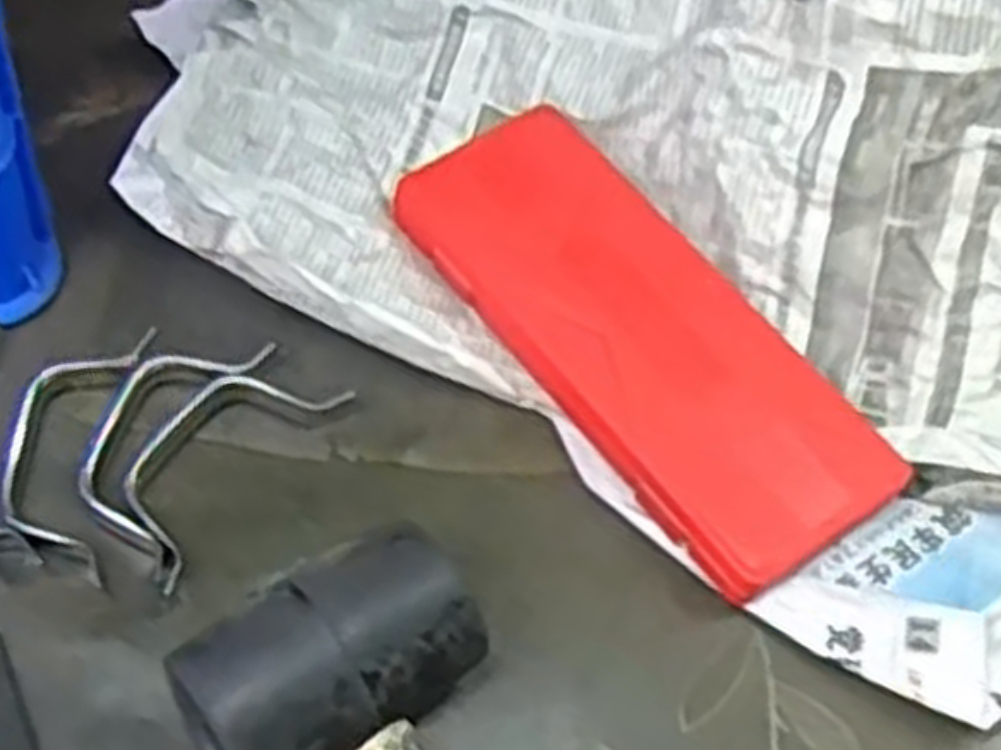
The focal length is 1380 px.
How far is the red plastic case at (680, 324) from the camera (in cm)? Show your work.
Endpoints: (457, 146), (825, 550)
Actual size: about 24.9 cm
Apparent size = sqrt((825 - 457)^2 + (550 - 146)^2) = 546 px
Distance = focal length * actual size / apparent size = 1380 * 24.9 / 546 = 62.9 cm
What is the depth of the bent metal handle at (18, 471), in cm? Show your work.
Endpoints: (152, 327), (98, 586)
Actual size: about 11.6 cm
Apparent size = sqrt((152 - 98)^2 + (586 - 327)^2) = 265 px
Distance = focal length * actual size / apparent size = 1380 * 11.6 / 265 = 60.4 cm
